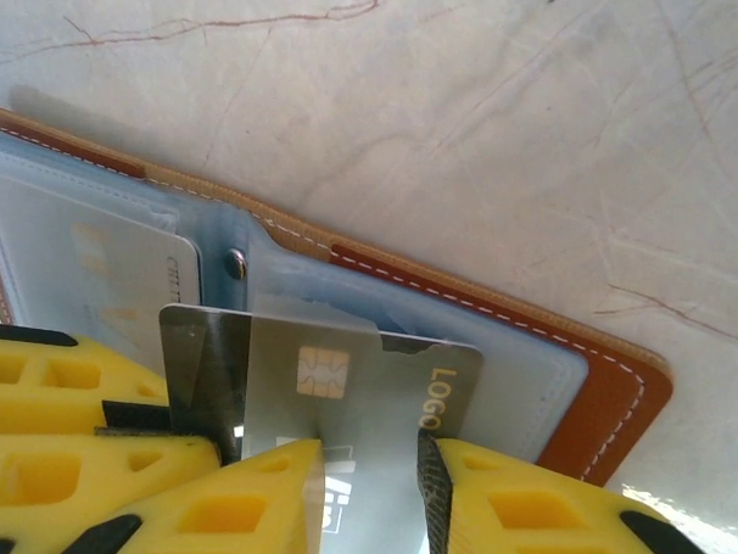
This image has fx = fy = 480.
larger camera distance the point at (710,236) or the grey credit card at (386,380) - the grey credit card at (386,380)
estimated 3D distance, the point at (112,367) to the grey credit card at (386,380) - 6 cm
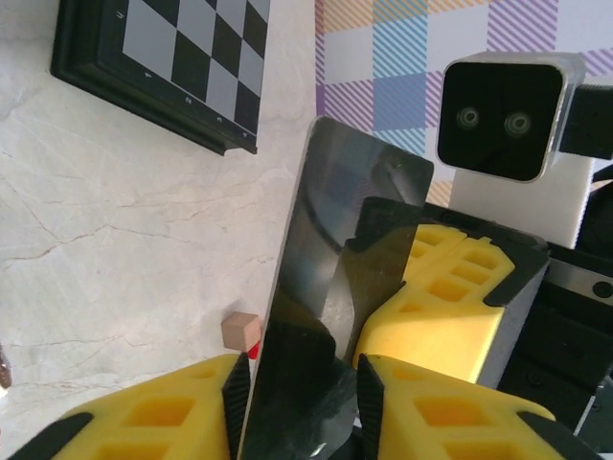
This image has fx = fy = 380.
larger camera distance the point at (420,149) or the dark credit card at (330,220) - the point at (420,149)
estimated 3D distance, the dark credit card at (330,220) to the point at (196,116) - 25 cm
